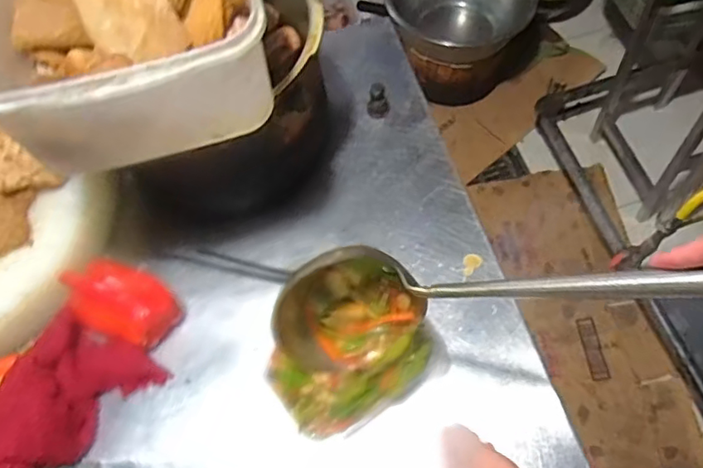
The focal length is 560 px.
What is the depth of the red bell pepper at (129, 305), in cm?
57.0
